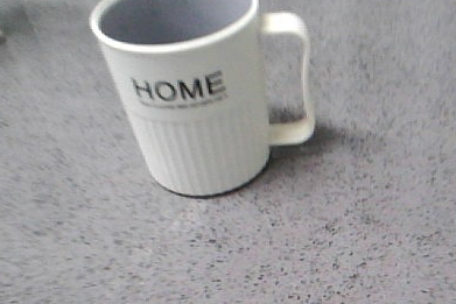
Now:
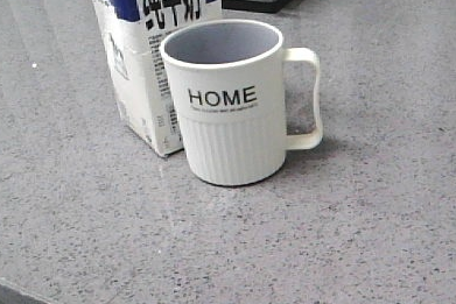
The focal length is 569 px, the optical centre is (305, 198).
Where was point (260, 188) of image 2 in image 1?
[238, 198]
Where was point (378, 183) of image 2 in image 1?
[386, 190]
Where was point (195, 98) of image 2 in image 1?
[143, 91]
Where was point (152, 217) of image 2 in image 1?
[101, 242]
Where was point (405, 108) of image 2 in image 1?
[416, 81]
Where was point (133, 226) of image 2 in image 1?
[77, 256]
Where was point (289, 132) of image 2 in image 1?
[273, 120]
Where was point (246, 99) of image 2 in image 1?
[211, 90]
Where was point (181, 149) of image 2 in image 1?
hidden
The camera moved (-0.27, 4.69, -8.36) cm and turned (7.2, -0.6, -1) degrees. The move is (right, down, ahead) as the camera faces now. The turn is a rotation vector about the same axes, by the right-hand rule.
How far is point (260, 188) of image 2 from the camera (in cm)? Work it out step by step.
Same point in image 1: (238, 198)
Lens distortion: small
Without the rotation = (238, 198) rotated by (-7.2, 0.6, 1) degrees = (243, 269)
Parallax in y = 269 - 188 = 81 px
Pixels from centre = 269 - 198 = 71 px
Depth = (focal length * move down - pixels from centre * move ahead) / parallax = (569 * 4.69 - 71 * (-8.36)) / 81 = (2668.61 - (-593.56)) / 81 = 3262.17 / 81 = 40.3 cm
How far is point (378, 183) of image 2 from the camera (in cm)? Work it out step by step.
Same point in image 1: (386, 190)
Lens distortion: small
Without the rotation = (386, 190) rotated by (-7.2, 0.6, 1) degrees = (392, 263)
Parallax in y = 263 - 183 = 80 px
Pixels from centre = 263 - 198 = 65 px
Depth = (focal length * move down - pixels from centre * move ahead) / parallax = (569 * 4.69 - 65 * (-8.36)) / 80 = (2668.61 - (-543.4)) / 80 = 3212.01 / 80 = 40.2 cm
